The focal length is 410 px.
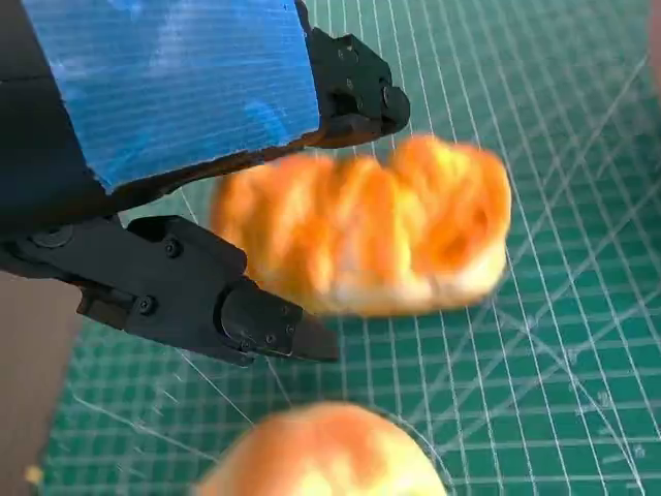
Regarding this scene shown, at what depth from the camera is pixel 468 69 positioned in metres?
0.209

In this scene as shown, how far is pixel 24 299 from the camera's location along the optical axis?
20.3 cm

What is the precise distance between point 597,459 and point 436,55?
19.7cm

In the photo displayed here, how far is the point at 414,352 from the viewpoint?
0.489 feet

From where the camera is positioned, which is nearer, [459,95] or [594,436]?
[594,436]

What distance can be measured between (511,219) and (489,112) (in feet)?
0.200

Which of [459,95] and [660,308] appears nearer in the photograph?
[660,308]

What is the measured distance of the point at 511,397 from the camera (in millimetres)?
135

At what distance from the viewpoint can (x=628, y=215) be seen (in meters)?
0.155

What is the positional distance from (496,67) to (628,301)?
130 mm

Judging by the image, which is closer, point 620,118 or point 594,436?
point 594,436

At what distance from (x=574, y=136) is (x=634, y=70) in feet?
0.159

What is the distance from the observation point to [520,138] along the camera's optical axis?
0.182 metres

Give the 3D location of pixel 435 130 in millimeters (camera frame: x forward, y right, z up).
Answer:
(195, 51, 58)

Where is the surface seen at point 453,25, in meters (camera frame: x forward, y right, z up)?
(0.228, 0.071, 0.128)

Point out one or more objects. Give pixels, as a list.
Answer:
- roll (362, 230)

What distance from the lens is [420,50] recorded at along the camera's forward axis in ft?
0.734

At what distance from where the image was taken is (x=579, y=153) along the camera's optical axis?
17.2cm
